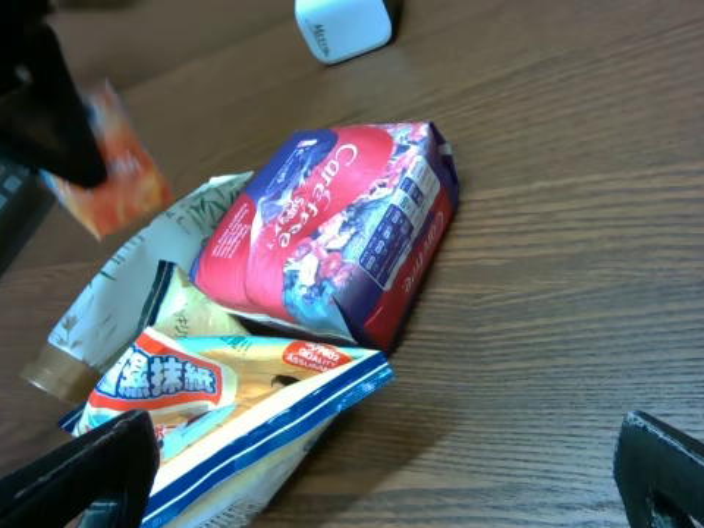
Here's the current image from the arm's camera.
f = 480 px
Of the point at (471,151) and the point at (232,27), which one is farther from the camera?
the point at (232,27)
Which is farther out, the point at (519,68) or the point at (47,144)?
the point at (519,68)
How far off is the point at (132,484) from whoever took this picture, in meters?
~0.089 m
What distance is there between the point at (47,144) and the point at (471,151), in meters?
~0.240 m
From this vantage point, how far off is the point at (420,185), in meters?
~0.246 m
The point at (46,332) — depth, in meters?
~0.457 m
